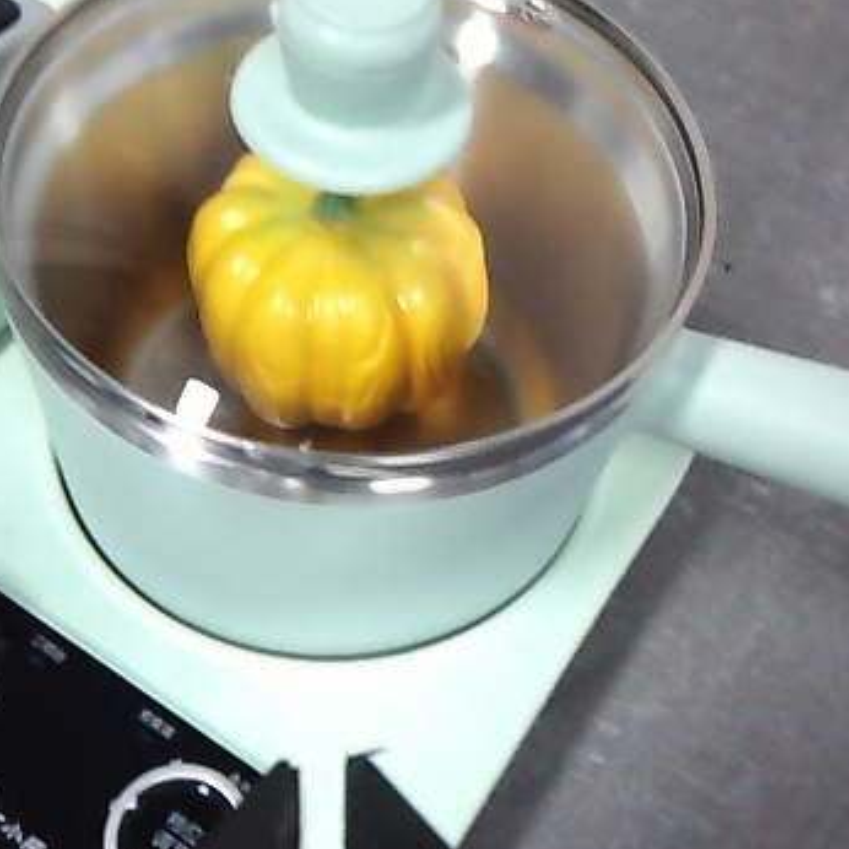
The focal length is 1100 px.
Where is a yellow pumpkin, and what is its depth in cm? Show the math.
Position in the image: (339, 303)
Edge pixels: (192, 281), (484, 316)
Apparent size = √((484 − 192)² + (316 − 281)²) = 294 px
Physical size ≈ 7.8 cm
Distance = focal length × physical size ÷ apparent size = 1100 × 7.8 ÷ 294 = 29.2 cm
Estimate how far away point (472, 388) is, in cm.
30.6
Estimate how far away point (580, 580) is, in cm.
29.4
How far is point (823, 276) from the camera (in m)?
0.42
